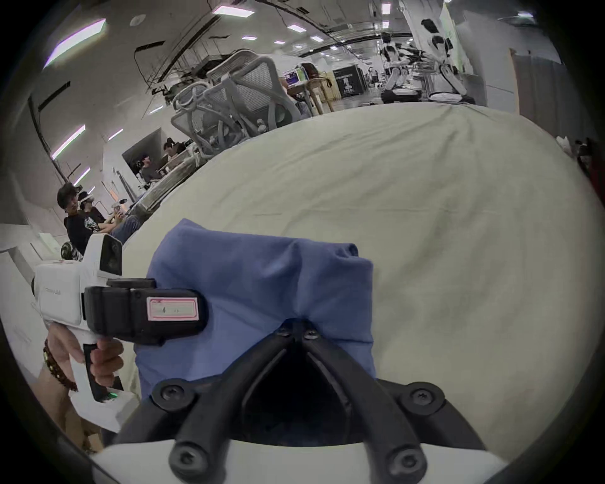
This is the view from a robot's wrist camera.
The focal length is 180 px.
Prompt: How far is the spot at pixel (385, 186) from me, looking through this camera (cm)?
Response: 19.4 cm

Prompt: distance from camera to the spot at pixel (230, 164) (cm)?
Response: 62.3 cm

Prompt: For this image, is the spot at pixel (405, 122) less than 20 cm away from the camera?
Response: No

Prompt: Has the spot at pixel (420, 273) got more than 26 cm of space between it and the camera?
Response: No

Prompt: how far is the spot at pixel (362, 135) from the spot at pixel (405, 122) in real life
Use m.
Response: 0.140 m

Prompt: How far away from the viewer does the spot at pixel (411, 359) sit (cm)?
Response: 8.0 cm

